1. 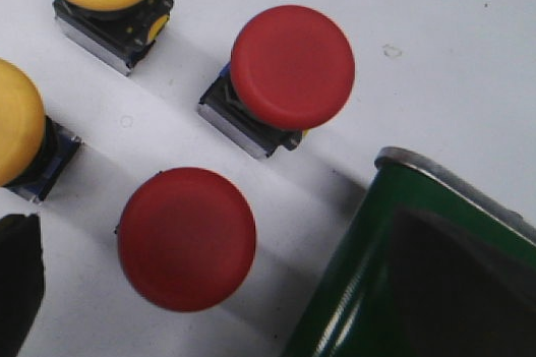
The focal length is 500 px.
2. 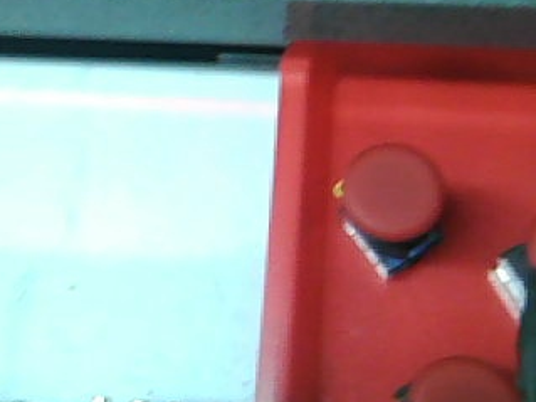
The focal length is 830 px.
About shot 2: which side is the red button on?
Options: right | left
right
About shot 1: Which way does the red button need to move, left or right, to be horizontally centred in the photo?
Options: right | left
right
